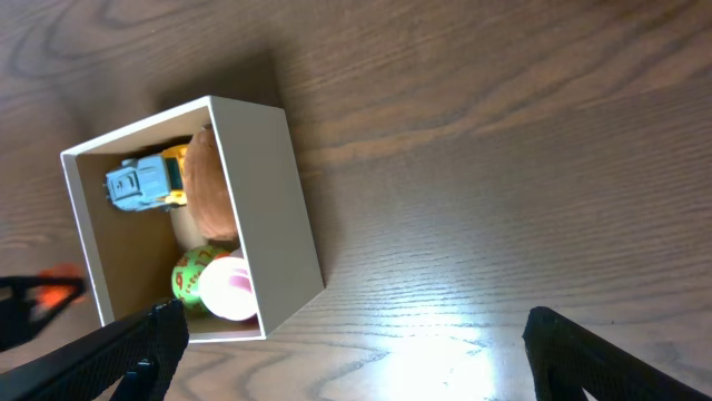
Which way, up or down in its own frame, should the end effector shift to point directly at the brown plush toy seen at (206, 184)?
Down.
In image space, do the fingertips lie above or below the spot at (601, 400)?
Above.
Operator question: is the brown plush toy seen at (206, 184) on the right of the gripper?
nope
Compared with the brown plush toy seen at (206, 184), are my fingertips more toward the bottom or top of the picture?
Bottom.
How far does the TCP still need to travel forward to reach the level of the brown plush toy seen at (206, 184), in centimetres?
About 19.8 centimetres.
